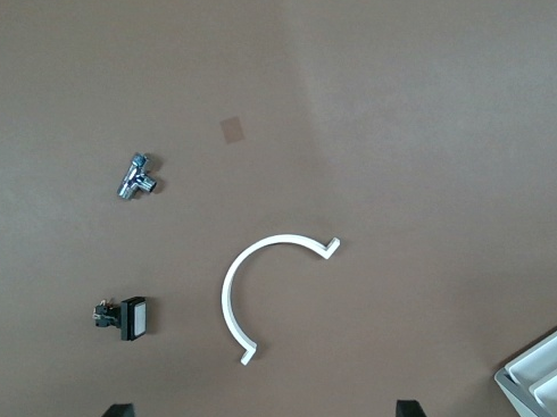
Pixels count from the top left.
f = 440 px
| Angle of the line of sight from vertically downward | 2 degrees |
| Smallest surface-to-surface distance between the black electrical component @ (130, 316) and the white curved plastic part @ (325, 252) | 100 mm |
